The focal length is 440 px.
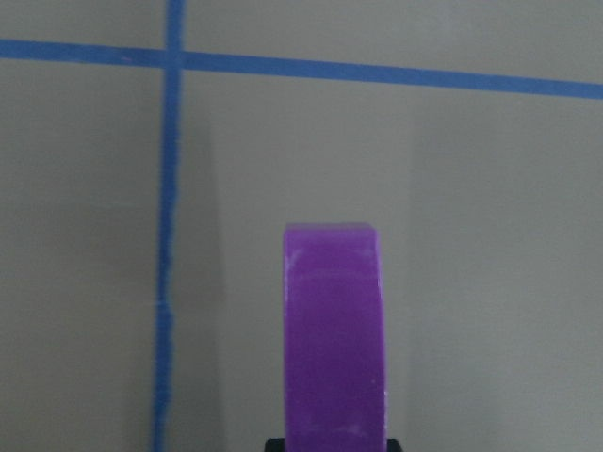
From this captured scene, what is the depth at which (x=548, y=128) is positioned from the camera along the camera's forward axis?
29.1 cm

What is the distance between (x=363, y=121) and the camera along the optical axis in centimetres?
27.0

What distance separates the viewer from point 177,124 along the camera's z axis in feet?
0.826

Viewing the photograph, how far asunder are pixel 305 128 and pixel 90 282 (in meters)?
0.154

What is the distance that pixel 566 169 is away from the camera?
296mm

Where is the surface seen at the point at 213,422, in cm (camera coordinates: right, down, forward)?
(-5.4, 11.9, 26.7)

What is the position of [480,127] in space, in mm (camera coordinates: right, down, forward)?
(115, -65, 283)

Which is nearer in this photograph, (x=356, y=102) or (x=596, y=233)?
(x=356, y=102)

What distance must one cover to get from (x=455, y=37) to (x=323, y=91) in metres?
0.093

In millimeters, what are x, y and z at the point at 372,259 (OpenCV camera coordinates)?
(22, 10, 138)

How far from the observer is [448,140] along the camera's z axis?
280 mm

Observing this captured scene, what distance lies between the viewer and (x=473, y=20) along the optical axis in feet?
0.910

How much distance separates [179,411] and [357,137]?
0.199 m

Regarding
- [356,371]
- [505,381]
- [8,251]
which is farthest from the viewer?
[505,381]

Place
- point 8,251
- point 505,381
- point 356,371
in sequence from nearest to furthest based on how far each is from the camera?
point 356,371 < point 8,251 < point 505,381

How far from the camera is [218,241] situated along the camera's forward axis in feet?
0.853

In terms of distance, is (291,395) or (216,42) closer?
(291,395)

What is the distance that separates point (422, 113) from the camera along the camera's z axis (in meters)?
0.276

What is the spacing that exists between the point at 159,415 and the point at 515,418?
0.779 feet

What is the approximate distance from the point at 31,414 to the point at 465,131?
31.3cm

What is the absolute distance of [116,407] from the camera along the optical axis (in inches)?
10.13

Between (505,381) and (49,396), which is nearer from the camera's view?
(49,396)

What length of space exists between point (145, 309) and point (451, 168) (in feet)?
0.684
